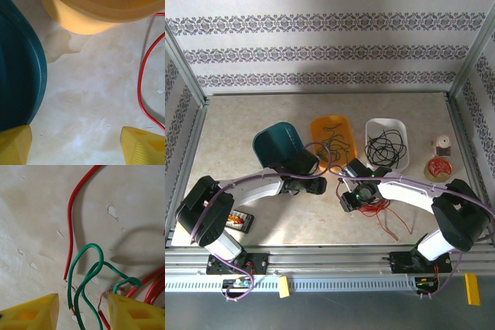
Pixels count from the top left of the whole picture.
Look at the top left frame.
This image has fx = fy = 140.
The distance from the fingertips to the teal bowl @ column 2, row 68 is 0.079 metres.
